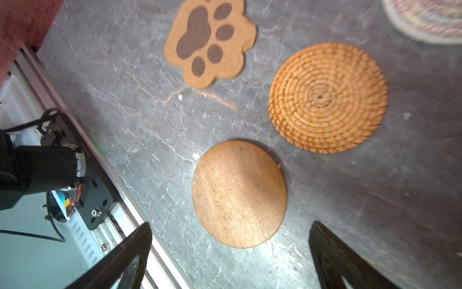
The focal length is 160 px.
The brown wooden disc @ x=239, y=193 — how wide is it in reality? 11 cm
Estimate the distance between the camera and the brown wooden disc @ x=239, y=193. 18 cm
